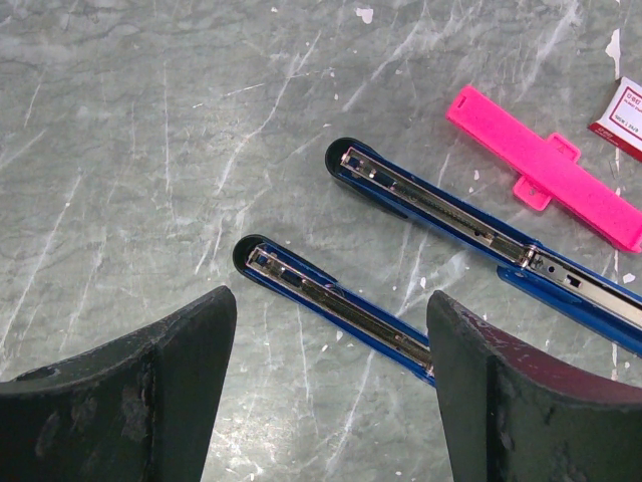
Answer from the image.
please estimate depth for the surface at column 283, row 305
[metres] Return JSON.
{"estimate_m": 0.295}

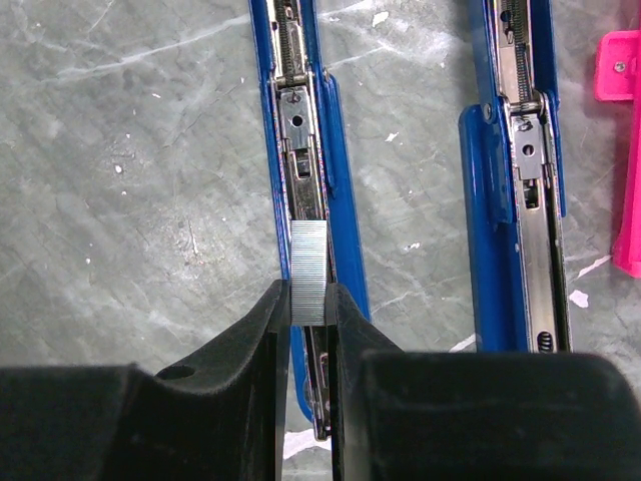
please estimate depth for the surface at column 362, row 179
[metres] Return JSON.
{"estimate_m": 0.185}

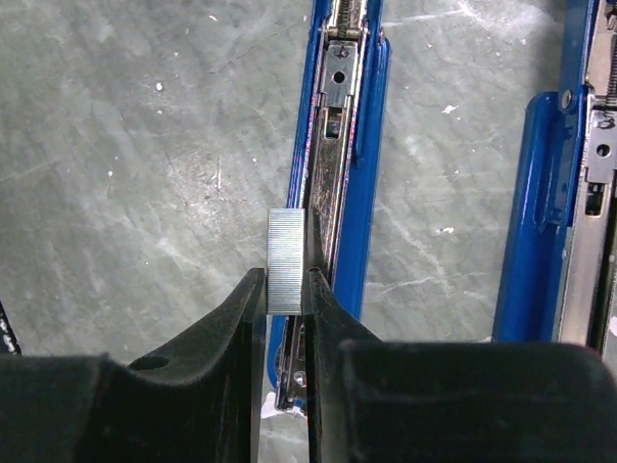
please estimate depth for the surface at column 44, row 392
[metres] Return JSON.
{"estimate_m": 0.032}

